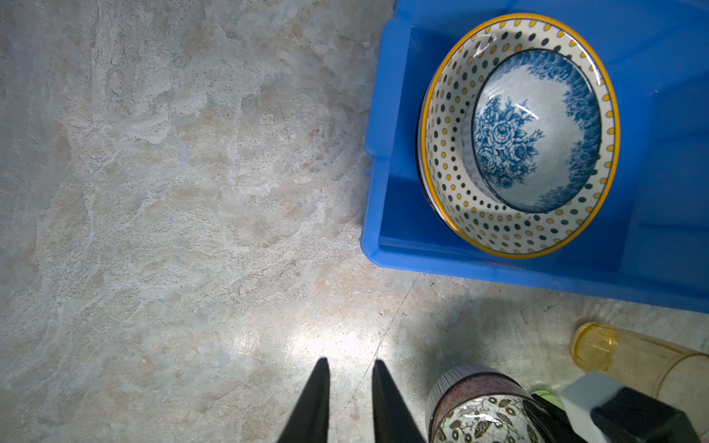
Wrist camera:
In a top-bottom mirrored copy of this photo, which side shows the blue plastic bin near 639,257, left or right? Right
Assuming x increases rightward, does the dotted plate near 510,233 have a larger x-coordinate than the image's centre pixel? Yes
